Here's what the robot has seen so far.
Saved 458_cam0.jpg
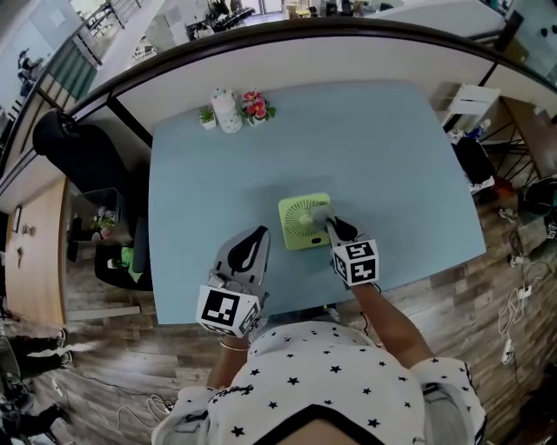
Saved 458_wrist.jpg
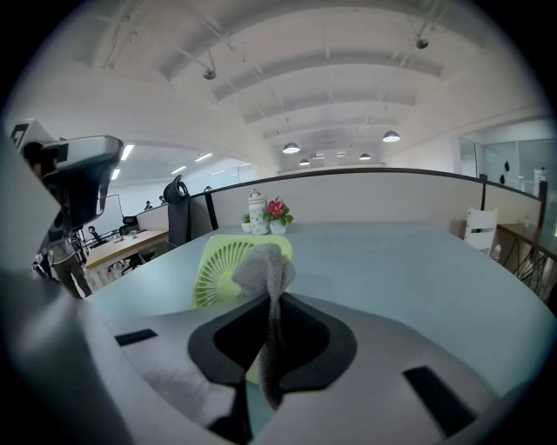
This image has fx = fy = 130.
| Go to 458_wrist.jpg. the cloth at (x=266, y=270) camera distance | 0.11m |
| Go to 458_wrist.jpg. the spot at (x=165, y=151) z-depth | 3.14m |
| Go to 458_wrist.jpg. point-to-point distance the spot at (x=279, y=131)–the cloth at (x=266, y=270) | 5.55m |
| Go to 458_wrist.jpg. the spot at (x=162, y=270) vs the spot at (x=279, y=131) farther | the spot at (x=279, y=131) |
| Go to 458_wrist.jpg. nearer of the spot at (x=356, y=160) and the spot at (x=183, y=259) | the spot at (x=183, y=259) |
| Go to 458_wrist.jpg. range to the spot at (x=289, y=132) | 4.43m |
